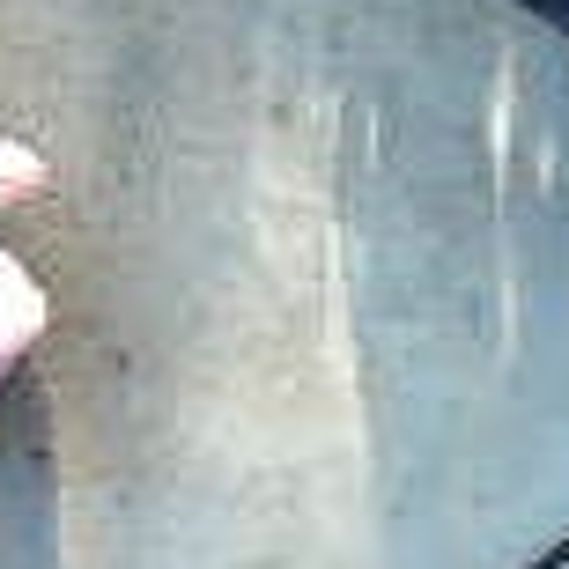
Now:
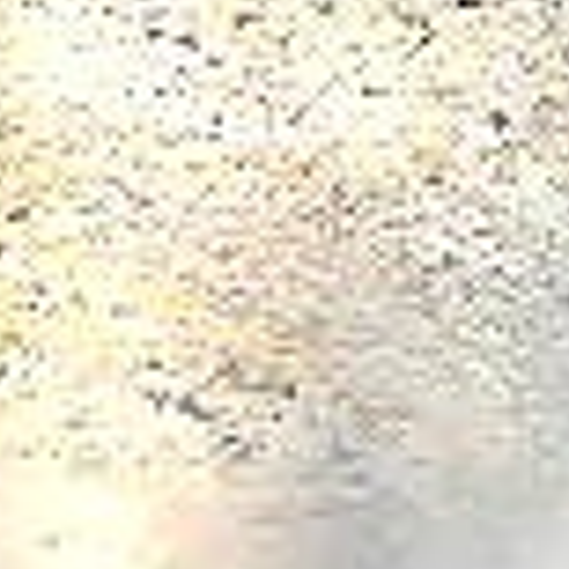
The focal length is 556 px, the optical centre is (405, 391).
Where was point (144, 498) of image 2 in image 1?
out of view
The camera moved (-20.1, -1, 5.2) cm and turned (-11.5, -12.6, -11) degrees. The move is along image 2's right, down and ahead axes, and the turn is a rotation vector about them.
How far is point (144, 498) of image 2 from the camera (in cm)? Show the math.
Match in image 1: out of view, so can't triangulate
Depth ≈ 15.1 cm
